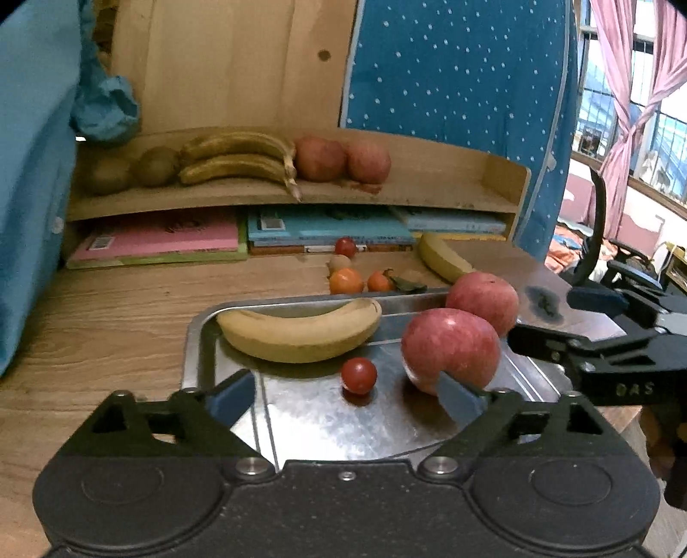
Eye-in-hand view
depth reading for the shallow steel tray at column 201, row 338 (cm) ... 21.9
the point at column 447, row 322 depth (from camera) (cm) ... 18.9
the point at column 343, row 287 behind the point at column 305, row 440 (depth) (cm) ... 11.6
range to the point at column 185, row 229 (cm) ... 35.5
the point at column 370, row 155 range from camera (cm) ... 39.7
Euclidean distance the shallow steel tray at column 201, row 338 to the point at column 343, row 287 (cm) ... 13.4
